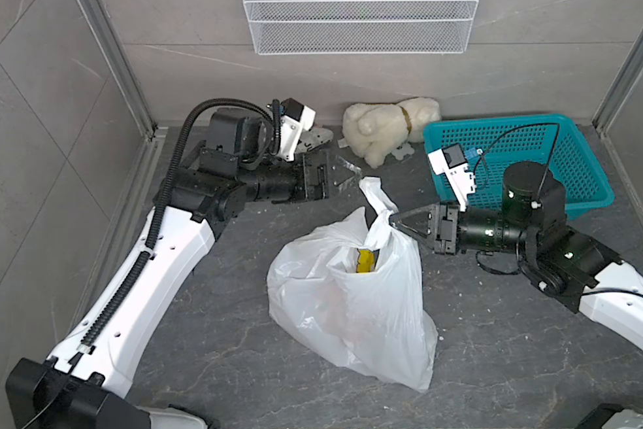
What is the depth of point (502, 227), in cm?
62.2
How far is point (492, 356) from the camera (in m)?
0.862
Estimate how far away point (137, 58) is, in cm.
112.0
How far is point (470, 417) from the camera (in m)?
0.799
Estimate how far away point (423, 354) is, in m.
0.726
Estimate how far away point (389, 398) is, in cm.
81.7
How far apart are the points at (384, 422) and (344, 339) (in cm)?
14.8
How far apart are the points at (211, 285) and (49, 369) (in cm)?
55.1
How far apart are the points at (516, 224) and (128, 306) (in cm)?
44.0
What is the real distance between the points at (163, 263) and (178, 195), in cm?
8.2
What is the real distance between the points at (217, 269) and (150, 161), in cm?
38.4
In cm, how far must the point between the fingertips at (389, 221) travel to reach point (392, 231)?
1.6
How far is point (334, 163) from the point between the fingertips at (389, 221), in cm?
11.8
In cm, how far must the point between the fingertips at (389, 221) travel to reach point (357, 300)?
13.3
